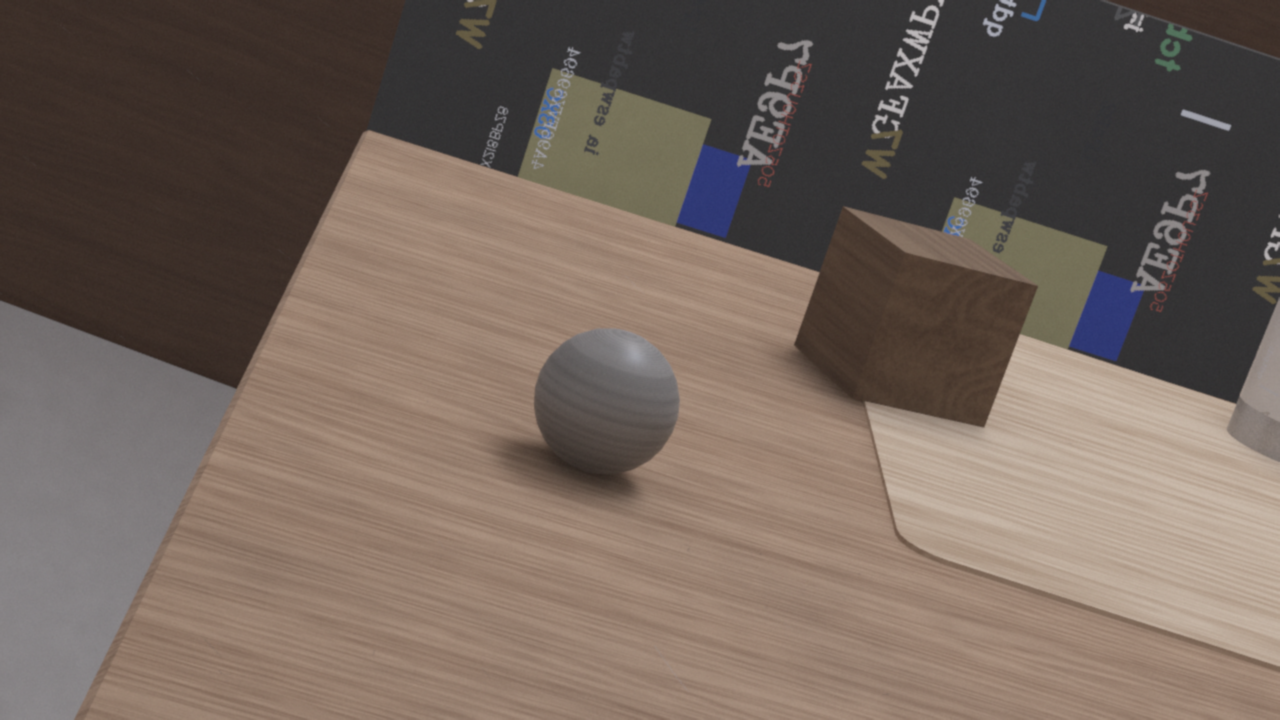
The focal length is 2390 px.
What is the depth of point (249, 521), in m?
0.54
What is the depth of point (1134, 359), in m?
1.41
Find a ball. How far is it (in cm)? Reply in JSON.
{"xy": [606, 401], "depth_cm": 63.3}
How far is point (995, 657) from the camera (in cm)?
61.8
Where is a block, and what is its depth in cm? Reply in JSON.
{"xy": [914, 318], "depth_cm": 82.0}
